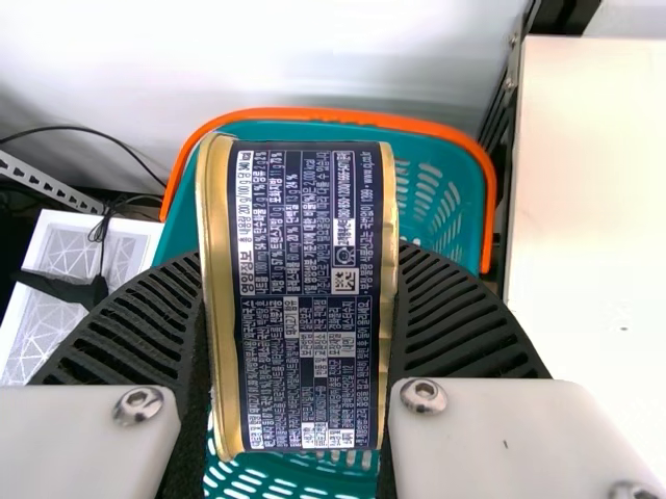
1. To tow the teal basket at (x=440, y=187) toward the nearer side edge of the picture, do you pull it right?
Yes
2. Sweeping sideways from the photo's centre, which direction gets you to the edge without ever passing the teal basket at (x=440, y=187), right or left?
Left
